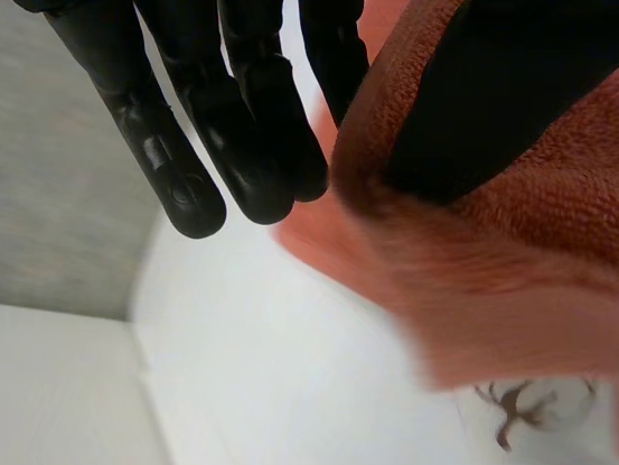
The point at (128, 349) has a depth from the camera of 58.0 centimeters.
The image puts the point at (241, 296) at a depth of 38.0 centimeters.
Looking through the camera, the point at (363, 312) is about 25.5 centimeters away.
The camera sees the point at (82, 149) at a depth of 57.9 centimeters.
The nearer to the camera, of the point at (75, 258) and the point at (68, 433), is the point at (68, 433).
The segment joining the point at (128, 349) and the point at (82, 149) has a length of 27.1 centimeters.
The distance from the camera to the point at (215, 457) is 34.6 centimeters.
